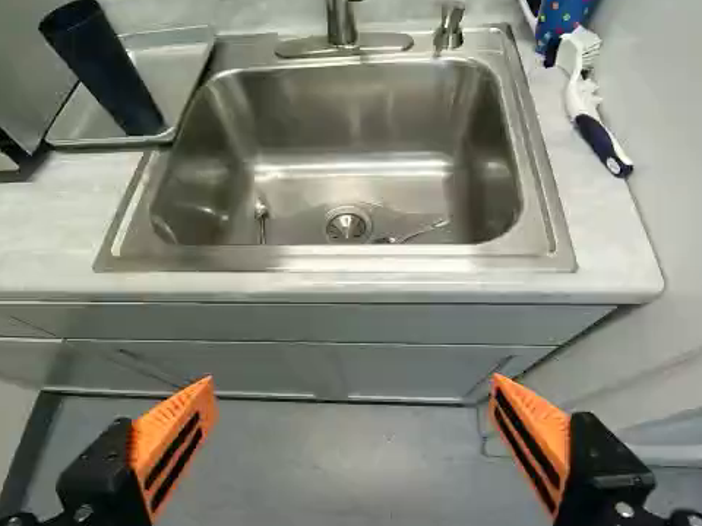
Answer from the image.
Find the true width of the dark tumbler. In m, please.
Roughly 0.073 m

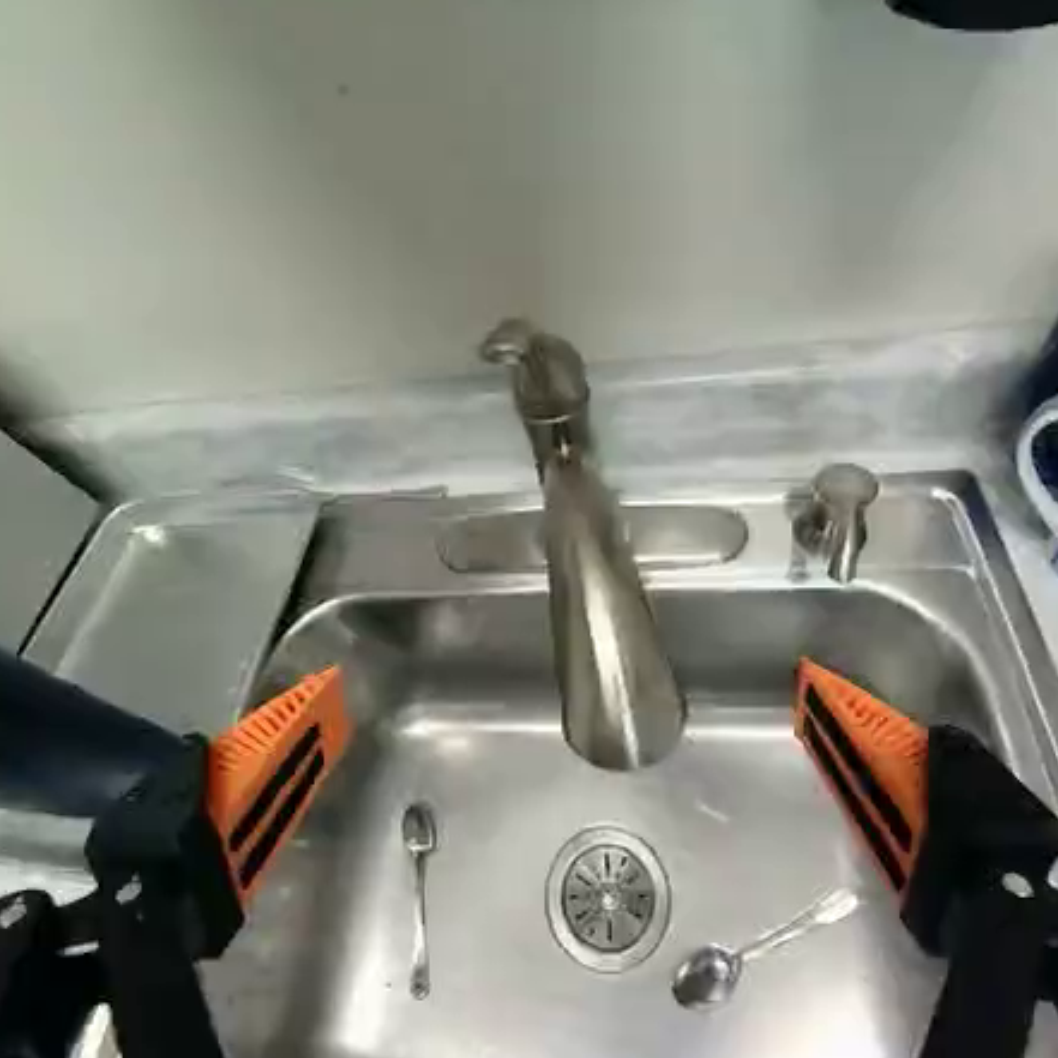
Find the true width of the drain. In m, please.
Roughly 0.112 m

